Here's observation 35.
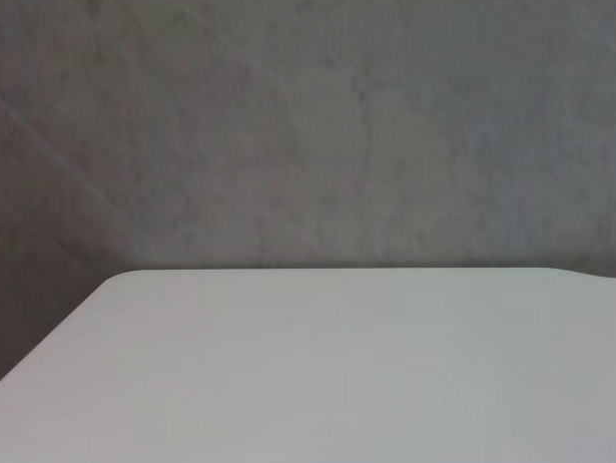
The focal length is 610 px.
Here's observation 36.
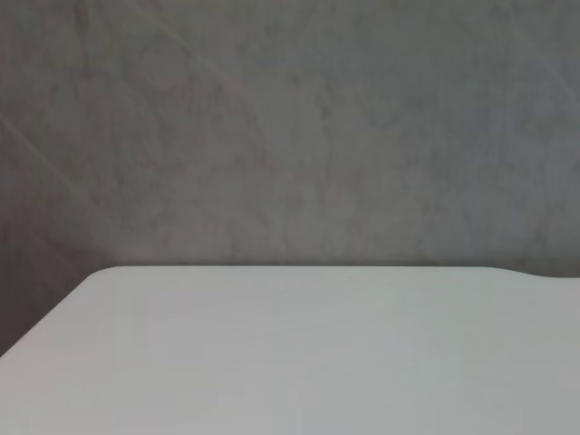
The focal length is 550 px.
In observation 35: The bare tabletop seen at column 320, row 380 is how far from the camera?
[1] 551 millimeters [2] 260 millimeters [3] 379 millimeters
3
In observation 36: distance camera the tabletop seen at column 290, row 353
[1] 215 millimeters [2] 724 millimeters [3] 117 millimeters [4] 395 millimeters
4
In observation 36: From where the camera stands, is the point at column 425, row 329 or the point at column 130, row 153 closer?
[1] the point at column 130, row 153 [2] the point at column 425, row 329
2
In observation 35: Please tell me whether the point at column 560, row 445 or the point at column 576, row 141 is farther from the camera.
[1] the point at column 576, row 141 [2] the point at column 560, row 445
1
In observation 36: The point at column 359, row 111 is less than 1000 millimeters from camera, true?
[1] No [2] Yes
2
